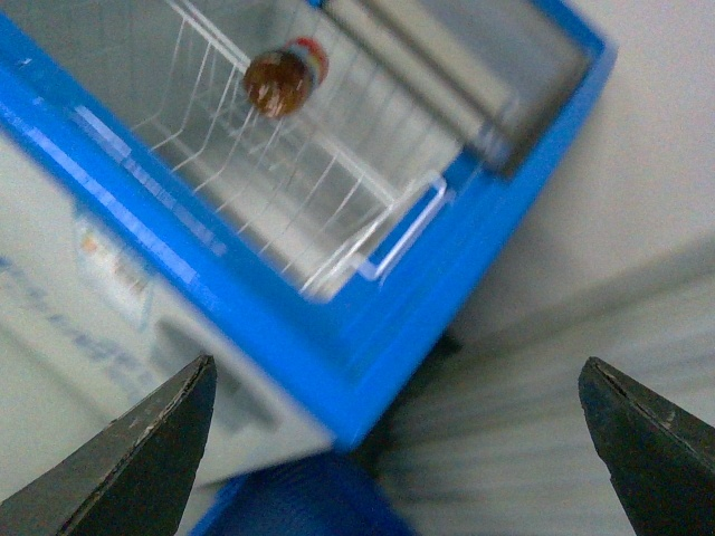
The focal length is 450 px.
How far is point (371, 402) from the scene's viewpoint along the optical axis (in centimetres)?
26.4

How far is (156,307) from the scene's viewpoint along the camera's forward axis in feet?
0.990

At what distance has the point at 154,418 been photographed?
0.076 metres

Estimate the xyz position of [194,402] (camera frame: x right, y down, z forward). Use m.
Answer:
(-0.032, 0.026, 0.088)

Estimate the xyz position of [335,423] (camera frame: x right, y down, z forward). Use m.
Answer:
(-0.013, 0.086, 0.254)

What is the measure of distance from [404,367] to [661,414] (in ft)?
0.680

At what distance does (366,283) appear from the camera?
337mm

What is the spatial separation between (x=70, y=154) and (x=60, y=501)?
24.2cm

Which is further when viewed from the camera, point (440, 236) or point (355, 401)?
point (440, 236)

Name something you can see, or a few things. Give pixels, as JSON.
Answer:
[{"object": "drink", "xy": [282, 78]}, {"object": "wire basket", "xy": [334, 189]}]

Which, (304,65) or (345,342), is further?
(304,65)

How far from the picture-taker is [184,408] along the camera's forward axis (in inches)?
3.28

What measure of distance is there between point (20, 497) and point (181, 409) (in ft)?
0.085

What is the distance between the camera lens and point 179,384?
0.085 meters

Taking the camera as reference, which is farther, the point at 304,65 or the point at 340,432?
the point at 304,65

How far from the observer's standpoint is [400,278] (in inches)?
13.31

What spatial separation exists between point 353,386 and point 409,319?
61 millimetres

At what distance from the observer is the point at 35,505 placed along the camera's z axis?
6.0 centimetres
